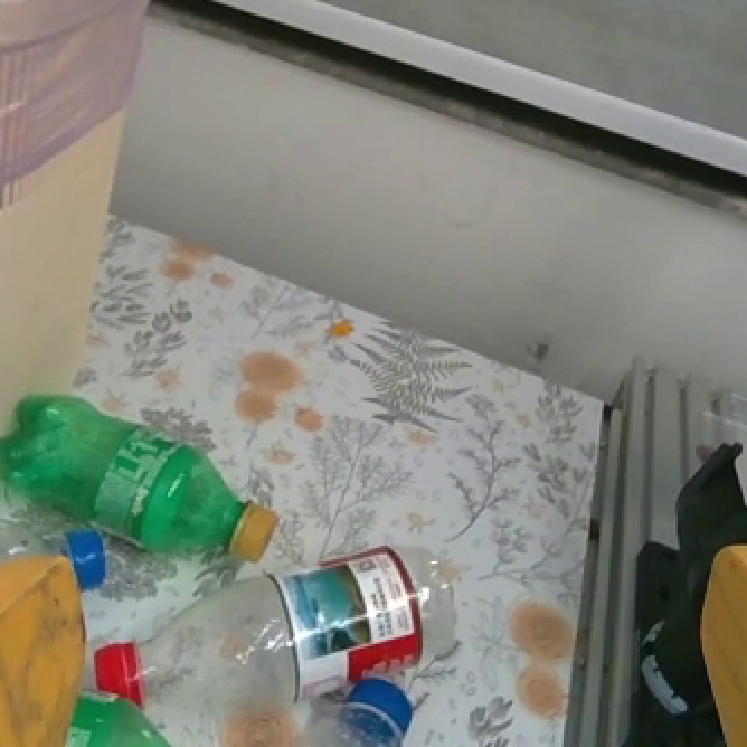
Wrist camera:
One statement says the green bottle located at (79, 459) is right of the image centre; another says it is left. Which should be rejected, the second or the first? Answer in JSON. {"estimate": "the first"}
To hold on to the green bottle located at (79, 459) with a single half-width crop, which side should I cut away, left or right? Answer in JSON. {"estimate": "right"}
